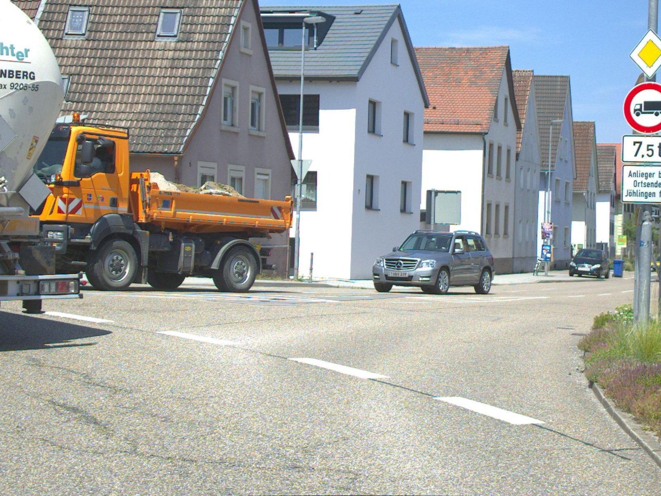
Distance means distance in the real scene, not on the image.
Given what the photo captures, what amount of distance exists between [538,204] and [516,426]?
6849 cm

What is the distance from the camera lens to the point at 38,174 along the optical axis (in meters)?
14.4

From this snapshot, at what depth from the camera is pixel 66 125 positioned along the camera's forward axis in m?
14.7

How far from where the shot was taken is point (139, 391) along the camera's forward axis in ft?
38.8

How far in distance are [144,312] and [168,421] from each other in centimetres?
951

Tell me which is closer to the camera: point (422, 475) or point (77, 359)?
point (422, 475)

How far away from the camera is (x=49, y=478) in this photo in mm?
8048

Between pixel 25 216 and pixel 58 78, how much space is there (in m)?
1.56

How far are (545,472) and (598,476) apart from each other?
32cm

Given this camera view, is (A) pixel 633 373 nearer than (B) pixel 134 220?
Yes

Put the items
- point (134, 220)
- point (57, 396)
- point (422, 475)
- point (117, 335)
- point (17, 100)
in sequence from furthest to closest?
point (134, 220) > point (117, 335) > point (17, 100) > point (57, 396) > point (422, 475)

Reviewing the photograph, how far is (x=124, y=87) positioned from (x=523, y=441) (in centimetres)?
3072

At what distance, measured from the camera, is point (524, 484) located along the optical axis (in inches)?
319

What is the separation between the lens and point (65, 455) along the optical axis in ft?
29.1

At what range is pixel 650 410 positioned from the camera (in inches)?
407

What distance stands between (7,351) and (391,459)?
6800 mm

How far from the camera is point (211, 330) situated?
56.9 ft

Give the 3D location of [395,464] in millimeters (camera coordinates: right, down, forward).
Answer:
(398, 1320, 8681)

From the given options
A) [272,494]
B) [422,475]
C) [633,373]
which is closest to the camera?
[272,494]

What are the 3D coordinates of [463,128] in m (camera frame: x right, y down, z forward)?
(6.29, -5.61, 67.02)

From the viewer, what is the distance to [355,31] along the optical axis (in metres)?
51.3

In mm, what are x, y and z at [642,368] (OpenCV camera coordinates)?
(2844, 1092, 12903)

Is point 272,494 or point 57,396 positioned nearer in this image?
point 272,494
